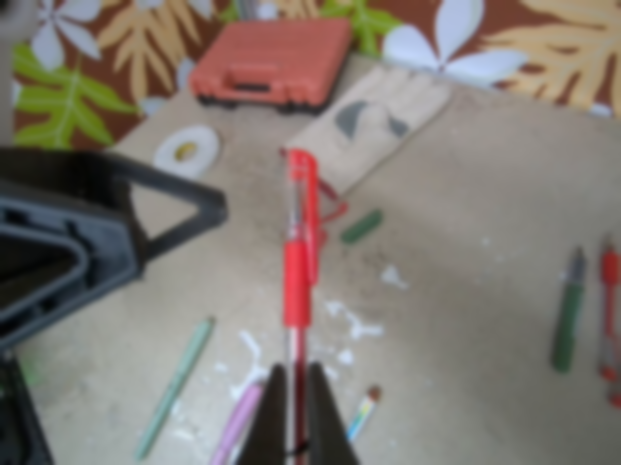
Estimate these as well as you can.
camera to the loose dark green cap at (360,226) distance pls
328 millimeters.
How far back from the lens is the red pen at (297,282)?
96 millimeters.
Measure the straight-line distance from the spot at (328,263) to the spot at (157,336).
228 millimeters.
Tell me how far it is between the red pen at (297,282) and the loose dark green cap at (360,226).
242 millimeters.
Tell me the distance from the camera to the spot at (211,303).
319 millimeters.
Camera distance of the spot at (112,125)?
518 millimeters.
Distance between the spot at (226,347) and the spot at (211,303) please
55 millimeters.
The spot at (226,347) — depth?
293 millimeters.
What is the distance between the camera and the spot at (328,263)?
323 millimeters.
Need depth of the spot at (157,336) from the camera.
310 millimeters.
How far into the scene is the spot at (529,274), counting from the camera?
289 millimeters.
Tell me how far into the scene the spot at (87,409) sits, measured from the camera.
281 millimeters.
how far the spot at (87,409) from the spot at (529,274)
505 millimeters.
